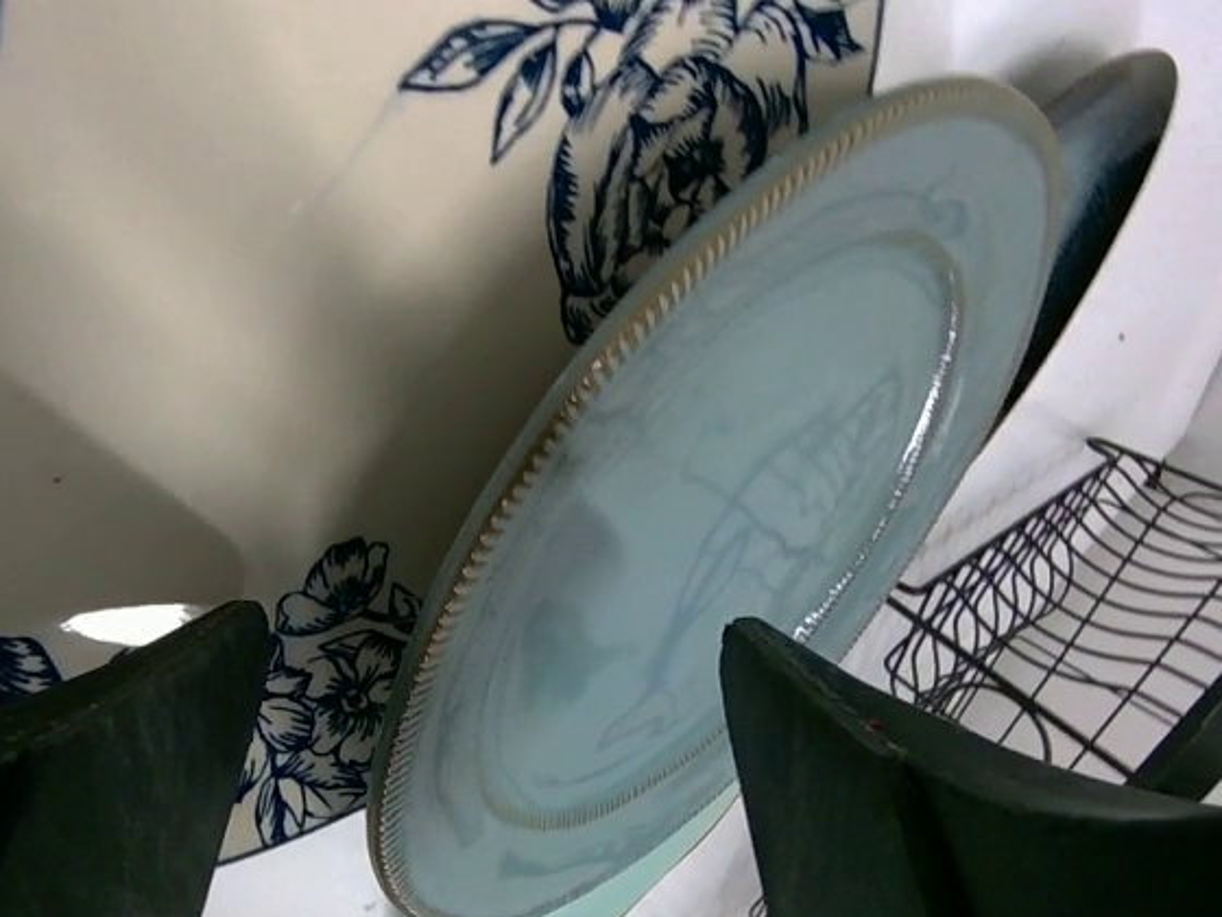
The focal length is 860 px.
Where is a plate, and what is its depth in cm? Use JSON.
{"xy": [753, 442], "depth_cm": 19.4}
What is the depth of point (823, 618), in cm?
28.1
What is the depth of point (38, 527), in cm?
12.2
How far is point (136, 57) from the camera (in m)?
0.10
